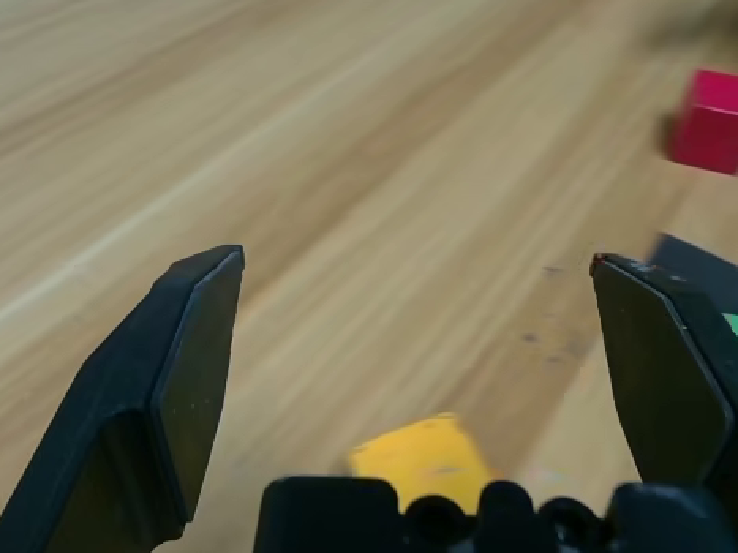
1. How much distance separates the camera from the spot at <386, 392>, in m?
0.259 m
2. what is distance of the spot at <583, 26> to the camera
(in m)
0.455 m
3. Quick one: depth of the spot at <394, 318>, in m?
0.283 m
4. i need the depth for the spot at <580, 84>
(in m)
0.403 m
5. Compute the depth of the spot at <68, 342> in camera coordinates. (in m)
0.278 m
6. The spot at <553, 441> closer than the spot at <400, 217>? Reply YES or NO.
YES
